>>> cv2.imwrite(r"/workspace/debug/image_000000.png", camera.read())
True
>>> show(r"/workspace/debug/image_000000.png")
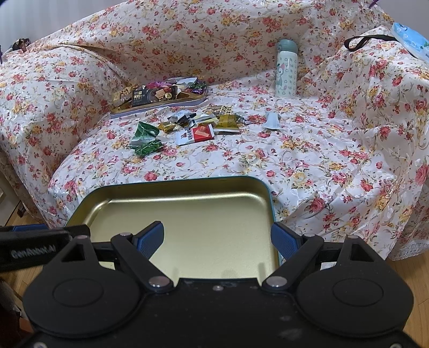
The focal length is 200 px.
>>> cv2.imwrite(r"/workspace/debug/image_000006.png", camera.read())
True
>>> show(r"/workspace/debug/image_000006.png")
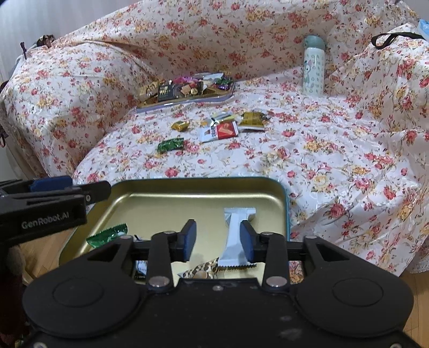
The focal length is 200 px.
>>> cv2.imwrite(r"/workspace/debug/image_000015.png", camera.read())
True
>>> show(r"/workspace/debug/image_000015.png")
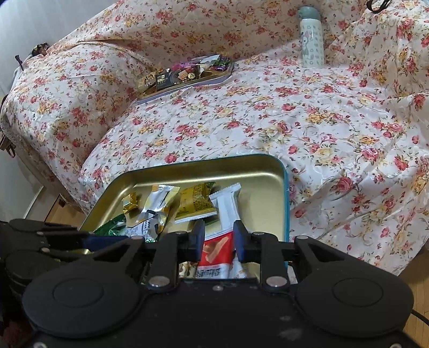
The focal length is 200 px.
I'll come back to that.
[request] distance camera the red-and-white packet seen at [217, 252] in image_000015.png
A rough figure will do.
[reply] 19 cm
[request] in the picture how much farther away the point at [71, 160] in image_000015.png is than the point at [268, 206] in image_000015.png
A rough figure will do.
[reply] 21 cm
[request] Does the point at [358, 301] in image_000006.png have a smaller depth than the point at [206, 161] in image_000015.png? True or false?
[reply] true
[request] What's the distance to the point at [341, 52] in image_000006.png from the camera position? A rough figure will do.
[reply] 42 cm
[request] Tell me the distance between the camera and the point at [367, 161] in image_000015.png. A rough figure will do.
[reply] 22 cm
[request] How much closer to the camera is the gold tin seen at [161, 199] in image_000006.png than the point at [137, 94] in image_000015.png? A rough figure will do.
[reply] 33 cm
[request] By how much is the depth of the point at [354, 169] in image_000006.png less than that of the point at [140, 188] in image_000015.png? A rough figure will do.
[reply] 6 cm
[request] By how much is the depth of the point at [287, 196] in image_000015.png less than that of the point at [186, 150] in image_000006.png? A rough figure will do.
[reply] 19 cm
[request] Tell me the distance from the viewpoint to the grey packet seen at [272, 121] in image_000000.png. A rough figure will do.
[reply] 40 cm
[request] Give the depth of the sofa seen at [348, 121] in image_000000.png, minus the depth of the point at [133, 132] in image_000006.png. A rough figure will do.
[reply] -11 cm
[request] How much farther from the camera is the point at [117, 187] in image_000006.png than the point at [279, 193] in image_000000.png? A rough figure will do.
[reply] 6 cm
